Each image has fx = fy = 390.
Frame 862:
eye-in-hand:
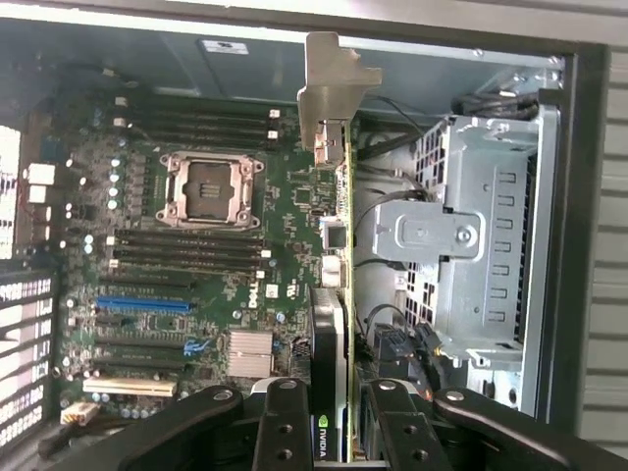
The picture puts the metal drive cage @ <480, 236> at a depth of 0.313m.
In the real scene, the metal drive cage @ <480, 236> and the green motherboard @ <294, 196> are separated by 0.176m, point to point.
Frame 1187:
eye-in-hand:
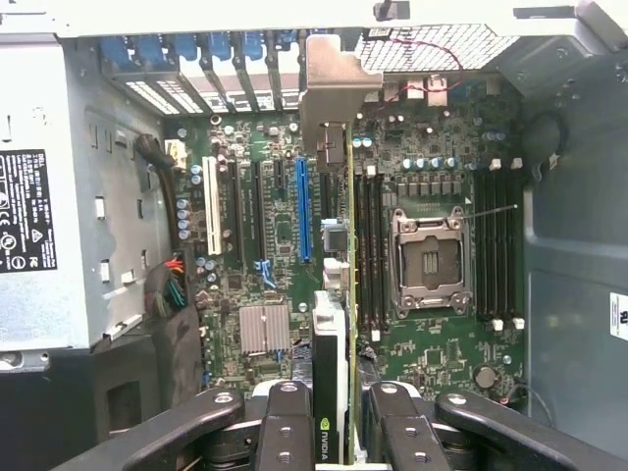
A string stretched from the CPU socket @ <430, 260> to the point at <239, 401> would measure 0.294m.
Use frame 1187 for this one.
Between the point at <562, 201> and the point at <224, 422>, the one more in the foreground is the point at <224, 422>.
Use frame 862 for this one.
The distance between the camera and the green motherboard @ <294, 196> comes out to 0.388m.
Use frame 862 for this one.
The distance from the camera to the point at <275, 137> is 0.371m.
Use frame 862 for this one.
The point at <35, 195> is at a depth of 0.350m.
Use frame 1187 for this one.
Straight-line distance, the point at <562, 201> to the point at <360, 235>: 0.169m.
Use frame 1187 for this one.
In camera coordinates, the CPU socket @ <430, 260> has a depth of 0.361m.
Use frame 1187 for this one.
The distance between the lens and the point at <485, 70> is 0.320m.
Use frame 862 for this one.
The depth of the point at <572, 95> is 0.246m.
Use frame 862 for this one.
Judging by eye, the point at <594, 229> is 0.247m from the camera.
